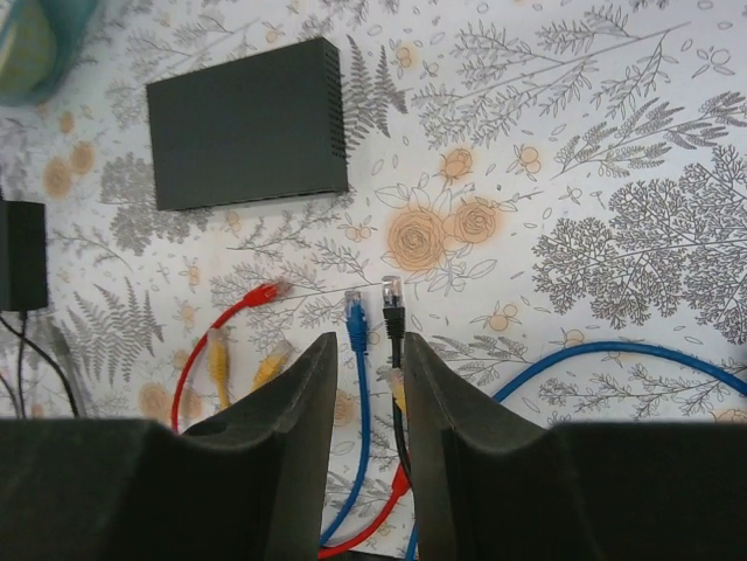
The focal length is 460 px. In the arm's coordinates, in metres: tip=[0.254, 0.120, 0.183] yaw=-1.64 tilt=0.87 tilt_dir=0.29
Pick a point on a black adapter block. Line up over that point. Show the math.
Black adapter block: pixel (21, 219)
Spot straight below the gripper: (470, 298)
Error right in the image ≈ -0.418 m
Error up in the image ≈ 0.061 m
Image right, in the arm's axes = (cos(yaw), sin(yaw)) = (cos(-1.64), sin(-1.64)) = (-0.069, -0.998)
Image up, in the arm's axes = (-sin(yaw), cos(yaw)) = (0.998, -0.069)
Move = error right × image right + error up × image up = -0.418 × (-0.069, -0.998) + 0.061 × (0.998, -0.069) = (0.090, 0.413) m
Target = tip + move = (0.254, 0.120) + (0.090, 0.413) = (0.344, 0.533) m
Distance to move = √(0.090² + 0.413²) = 0.423 m
Already lined up (within 0.02 m)? 0.423 ≥ 0.02, so no
